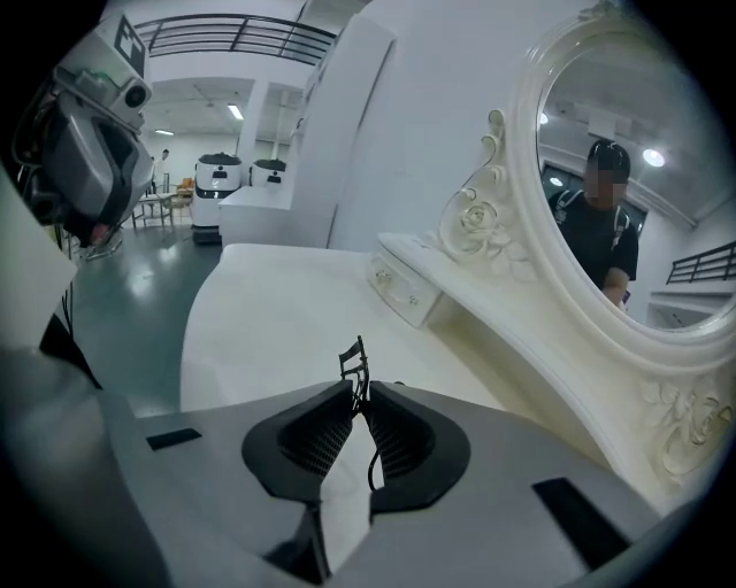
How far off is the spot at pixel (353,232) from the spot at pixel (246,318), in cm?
66 cm or so.
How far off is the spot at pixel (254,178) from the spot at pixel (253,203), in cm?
151 cm or so.
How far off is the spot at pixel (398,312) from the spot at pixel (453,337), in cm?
11 cm or so.
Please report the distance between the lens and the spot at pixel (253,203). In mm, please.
It's about 731 mm away.
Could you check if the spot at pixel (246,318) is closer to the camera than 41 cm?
yes
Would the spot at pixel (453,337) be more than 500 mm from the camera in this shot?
no
